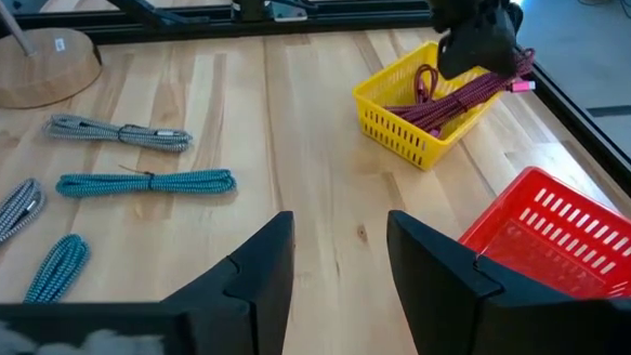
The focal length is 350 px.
Viewed in portrait after a clockwise quarter-turn, does the red basket seen at (547,232) lie toward the bottom or top?
1) bottom
2) top
1)

In standard image coordinates, is the x value of the red basket seen at (547,232) greater than half the image width?
1) yes
2) no
1)

